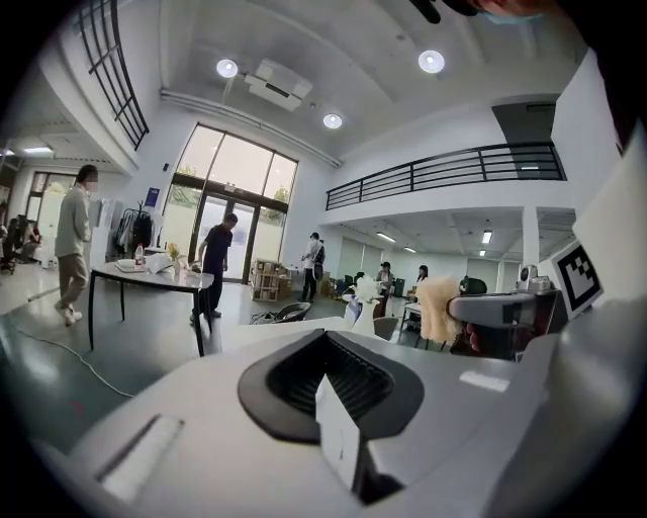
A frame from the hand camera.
depth from camera for the surface at x=331, y=120
Use m. Answer in JSON.
=> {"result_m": 3.58}
Tell me if the surface at x=448, y=200 is beyond 1.9 metres from the camera. Answer in JSON.
=> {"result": true}
Could you estimate how far the surface at x=304, y=130 is from the camera (m)? Answer in JSON.
=> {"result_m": 4.45}
how far is it the surface at x=448, y=200 to the surface at x=211, y=201
Use m. Answer in JSON.
=> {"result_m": 5.78}
Please determine how far apart the surface at x=241, y=315 and the surface at x=233, y=243 are. Use m. Answer in JSON.
=> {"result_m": 2.54}
